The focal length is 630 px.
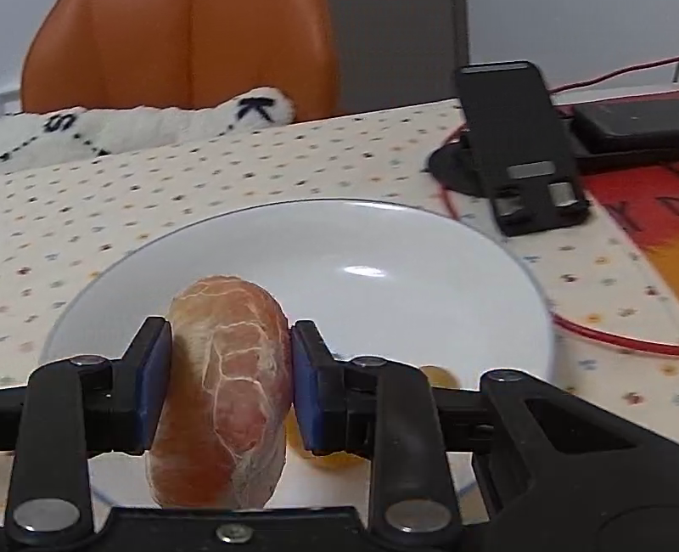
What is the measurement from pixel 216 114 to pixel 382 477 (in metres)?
0.716

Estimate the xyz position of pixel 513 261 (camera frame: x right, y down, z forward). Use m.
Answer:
(0.078, -0.005, 0.275)

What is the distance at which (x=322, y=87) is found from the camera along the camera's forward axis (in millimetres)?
696

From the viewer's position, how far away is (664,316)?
11.28 inches

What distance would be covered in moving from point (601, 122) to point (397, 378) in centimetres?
40.1

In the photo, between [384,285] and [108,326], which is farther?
[384,285]

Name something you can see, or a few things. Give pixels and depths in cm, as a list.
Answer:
- black phone stand (521,148): 38.1 cm
- peeled pink citrus segment (229,401): 12.2 cm

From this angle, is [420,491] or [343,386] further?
[343,386]

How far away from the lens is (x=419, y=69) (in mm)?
1818

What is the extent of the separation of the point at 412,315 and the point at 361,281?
0.035 m

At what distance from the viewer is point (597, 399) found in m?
0.255

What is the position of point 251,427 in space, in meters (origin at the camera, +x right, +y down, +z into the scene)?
(-0.016, 0.030, 0.121)

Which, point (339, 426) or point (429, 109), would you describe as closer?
point (339, 426)

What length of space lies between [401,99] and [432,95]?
3.88 inches

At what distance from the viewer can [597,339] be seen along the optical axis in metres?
0.279

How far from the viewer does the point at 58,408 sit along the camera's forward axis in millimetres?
78

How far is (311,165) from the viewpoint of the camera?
0.471m

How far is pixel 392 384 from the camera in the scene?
0.316ft
